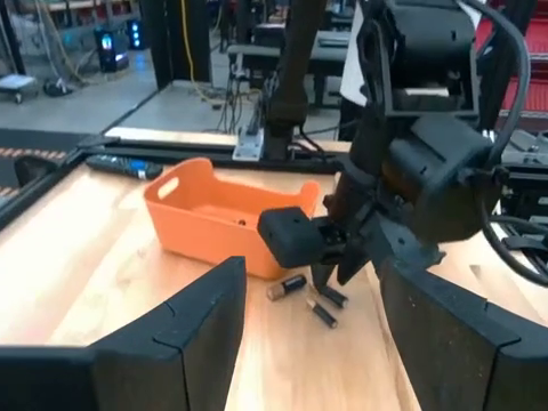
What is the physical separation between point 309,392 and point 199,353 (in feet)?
0.933

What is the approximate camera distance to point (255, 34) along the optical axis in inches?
43.47

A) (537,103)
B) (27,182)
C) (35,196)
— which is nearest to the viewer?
(35,196)

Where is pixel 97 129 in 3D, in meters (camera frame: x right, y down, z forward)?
(-1.454, -0.626, 3.091)

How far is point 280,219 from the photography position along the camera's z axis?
0.320m

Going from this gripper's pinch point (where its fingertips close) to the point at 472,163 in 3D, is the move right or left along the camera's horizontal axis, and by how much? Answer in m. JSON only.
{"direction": "right", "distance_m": 0.101}

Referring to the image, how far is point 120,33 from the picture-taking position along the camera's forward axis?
4.824 m

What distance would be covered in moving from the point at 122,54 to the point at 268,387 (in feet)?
17.649

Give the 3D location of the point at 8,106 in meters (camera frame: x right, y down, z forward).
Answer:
(-2.470, -0.920, 3.496)

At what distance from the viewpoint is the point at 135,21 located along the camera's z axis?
193.68 inches

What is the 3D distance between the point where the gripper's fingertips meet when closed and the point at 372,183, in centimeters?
19.6

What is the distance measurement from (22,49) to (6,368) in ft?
17.216

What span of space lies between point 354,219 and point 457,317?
0.811 feet

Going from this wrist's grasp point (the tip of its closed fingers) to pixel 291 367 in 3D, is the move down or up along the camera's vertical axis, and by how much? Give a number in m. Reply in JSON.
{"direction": "down", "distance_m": 0.127}

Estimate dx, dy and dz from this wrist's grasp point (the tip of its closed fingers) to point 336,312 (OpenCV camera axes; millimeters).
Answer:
(53, 94, 284)

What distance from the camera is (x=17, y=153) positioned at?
2628mm

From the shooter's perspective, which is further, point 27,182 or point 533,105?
point 533,105

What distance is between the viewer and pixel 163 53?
12.671ft

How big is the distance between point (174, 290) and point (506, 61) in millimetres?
603

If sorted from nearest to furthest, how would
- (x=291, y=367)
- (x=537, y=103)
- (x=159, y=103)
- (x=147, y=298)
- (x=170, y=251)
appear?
(x=291, y=367) → (x=147, y=298) → (x=170, y=251) → (x=537, y=103) → (x=159, y=103)

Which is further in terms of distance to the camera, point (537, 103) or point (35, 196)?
point (537, 103)

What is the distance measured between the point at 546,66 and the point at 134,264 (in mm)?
2732

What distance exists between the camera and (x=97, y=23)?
4.606m

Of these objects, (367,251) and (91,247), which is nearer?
(367,251)

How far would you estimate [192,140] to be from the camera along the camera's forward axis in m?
0.785

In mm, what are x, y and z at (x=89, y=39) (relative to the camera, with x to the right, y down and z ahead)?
(-2264, -2043, 4601)

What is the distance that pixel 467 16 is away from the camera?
0.824 feet
